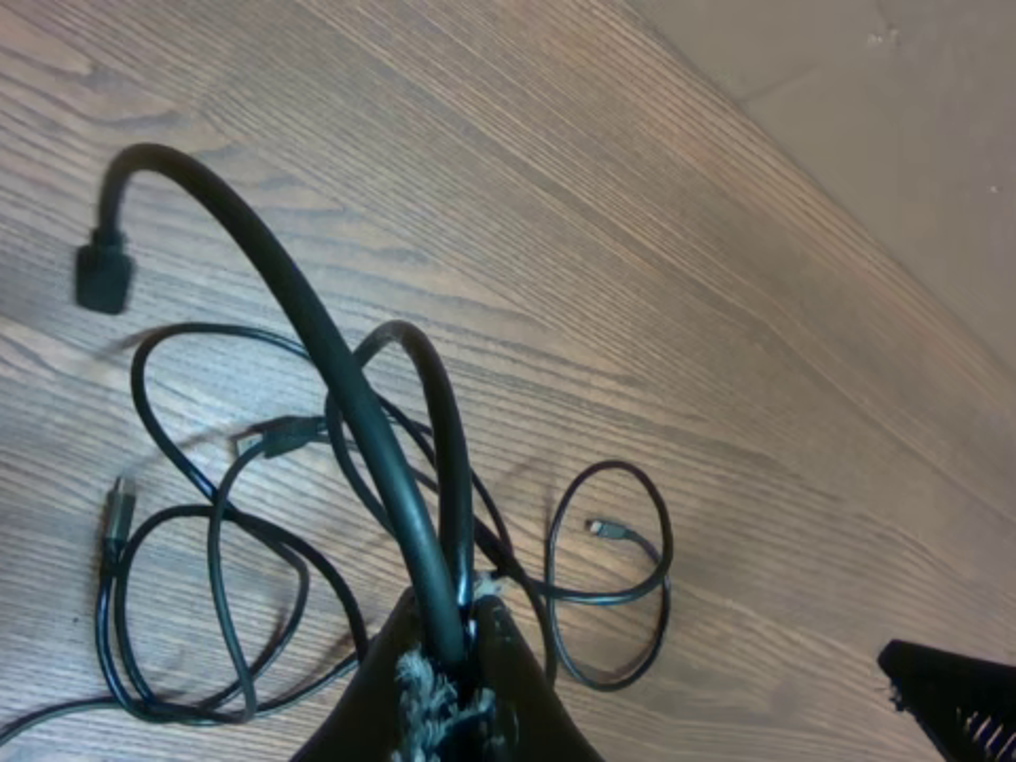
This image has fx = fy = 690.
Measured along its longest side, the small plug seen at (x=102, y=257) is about 4 centimeters.
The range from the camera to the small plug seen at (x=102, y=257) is 31 centimeters.
